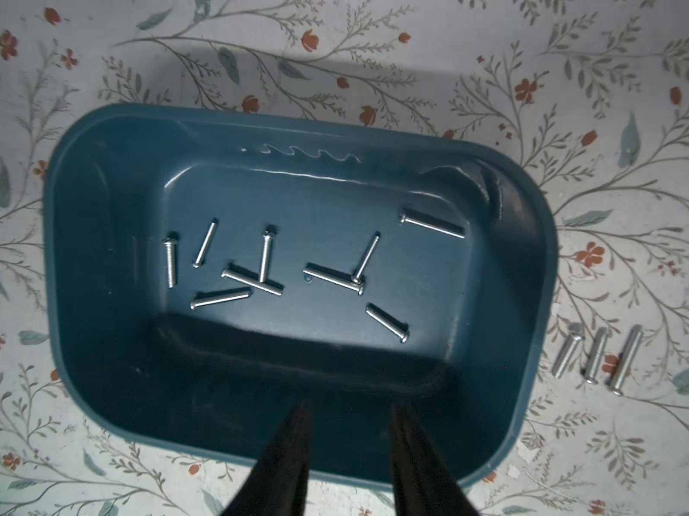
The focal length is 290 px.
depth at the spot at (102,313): 18.4 centimetres
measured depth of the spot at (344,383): 21.3 centimetres
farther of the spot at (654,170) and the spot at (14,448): the spot at (14,448)
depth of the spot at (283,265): 20.6 centimetres
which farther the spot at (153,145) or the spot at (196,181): the spot at (196,181)
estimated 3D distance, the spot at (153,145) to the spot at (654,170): 30.7 centimetres
